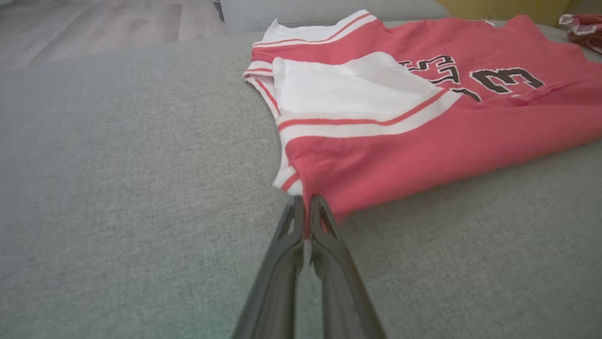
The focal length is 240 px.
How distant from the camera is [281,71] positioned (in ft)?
0.682

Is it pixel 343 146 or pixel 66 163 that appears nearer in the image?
pixel 343 146

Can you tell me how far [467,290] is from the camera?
4.46 inches

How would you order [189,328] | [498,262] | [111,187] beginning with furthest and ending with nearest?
[111,187] → [498,262] → [189,328]

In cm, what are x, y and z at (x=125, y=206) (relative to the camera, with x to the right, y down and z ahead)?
(-10.1, 2.1, 13.7)

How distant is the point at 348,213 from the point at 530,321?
0.104 metres

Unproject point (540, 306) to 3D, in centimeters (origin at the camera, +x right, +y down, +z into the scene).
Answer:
(12.2, 6.9, 10.9)

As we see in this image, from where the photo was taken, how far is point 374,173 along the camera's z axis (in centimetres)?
12.5

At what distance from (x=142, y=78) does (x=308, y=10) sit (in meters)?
0.422

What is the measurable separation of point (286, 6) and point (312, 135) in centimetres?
53.4

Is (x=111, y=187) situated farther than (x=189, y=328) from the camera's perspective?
Yes

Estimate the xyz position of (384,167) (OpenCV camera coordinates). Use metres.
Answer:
(0.044, -0.001, 0.128)

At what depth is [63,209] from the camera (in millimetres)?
136

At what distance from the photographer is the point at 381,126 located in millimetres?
143

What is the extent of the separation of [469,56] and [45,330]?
0.395 meters

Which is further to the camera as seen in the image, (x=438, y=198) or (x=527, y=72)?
(x=527, y=72)

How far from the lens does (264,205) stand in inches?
5.45

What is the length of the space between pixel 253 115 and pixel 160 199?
0.090 metres

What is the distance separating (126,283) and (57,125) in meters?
0.163

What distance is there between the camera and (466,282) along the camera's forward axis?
0.115 metres

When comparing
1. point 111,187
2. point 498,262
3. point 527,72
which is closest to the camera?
point 498,262

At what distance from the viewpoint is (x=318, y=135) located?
4.69 inches

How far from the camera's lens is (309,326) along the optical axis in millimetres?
101
